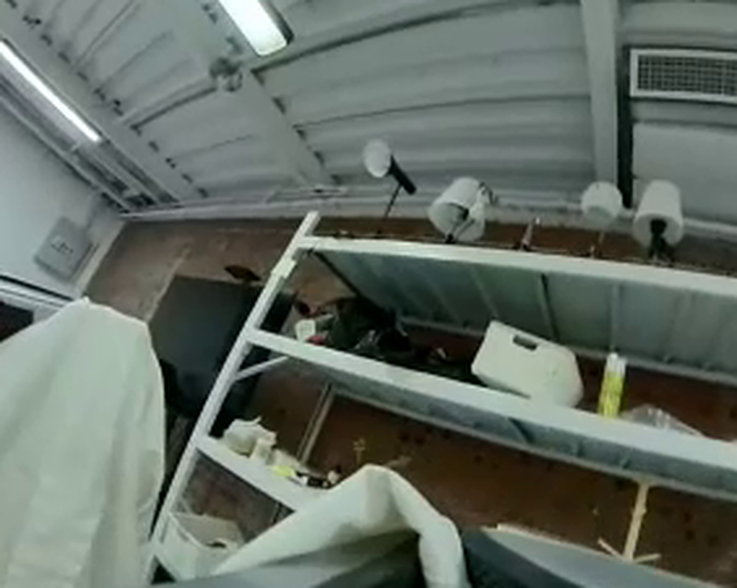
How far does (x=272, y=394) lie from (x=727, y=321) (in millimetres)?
2092

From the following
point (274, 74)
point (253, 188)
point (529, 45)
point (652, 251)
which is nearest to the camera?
point (652, 251)

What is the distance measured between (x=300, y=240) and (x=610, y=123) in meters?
1.331

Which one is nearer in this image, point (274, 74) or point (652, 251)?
point (652, 251)

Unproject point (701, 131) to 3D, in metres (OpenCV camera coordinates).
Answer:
(1.127, -0.618, 1.035)

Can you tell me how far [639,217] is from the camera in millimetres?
989

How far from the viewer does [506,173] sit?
213.9 centimetres

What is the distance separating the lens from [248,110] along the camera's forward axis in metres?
2.397

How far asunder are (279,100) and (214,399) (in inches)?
75.98

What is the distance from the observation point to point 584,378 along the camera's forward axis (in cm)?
134.4

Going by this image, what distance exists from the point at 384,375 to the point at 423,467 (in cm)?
68.3

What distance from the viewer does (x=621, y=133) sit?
1392 millimetres

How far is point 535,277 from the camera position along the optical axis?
1.083m

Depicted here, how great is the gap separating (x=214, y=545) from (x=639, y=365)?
1.615 meters

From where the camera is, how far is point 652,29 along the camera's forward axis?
1.098m

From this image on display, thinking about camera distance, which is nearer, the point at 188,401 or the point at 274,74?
the point at 188,401

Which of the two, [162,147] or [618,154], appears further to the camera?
[162,147]

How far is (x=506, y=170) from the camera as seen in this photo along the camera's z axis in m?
2.121

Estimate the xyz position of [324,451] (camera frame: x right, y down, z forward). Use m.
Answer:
(-0.227, 0.735, 1.789)

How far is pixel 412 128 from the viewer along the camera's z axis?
7.195ft

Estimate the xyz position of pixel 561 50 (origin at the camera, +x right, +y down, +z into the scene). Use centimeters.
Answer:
(74.5, -103.9, 138.5)

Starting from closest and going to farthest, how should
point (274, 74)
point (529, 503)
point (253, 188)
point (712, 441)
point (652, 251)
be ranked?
point (712, 441) → point (652, 251) → point (529, 503) → point (274, 74) → point (253, 188)

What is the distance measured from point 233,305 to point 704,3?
2.337 m
